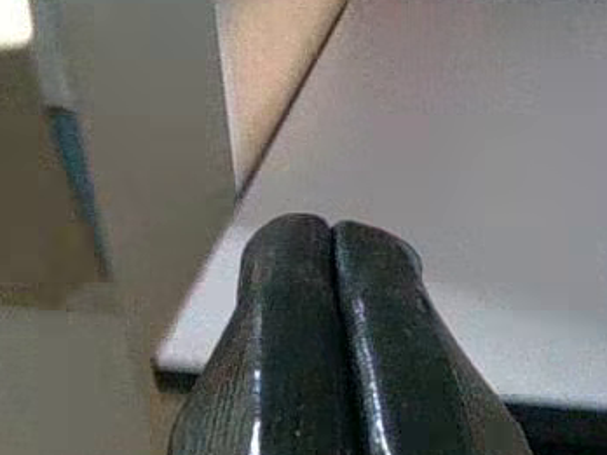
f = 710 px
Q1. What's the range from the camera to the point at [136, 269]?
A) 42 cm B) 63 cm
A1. A)

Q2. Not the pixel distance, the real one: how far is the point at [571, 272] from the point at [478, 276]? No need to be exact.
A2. 4 cm.

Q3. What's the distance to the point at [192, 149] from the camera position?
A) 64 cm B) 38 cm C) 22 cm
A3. B)

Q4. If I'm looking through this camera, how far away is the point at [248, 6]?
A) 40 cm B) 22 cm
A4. A)

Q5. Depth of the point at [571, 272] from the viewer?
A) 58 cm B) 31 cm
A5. B)

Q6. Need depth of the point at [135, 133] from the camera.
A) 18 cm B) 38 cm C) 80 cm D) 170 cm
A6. B)

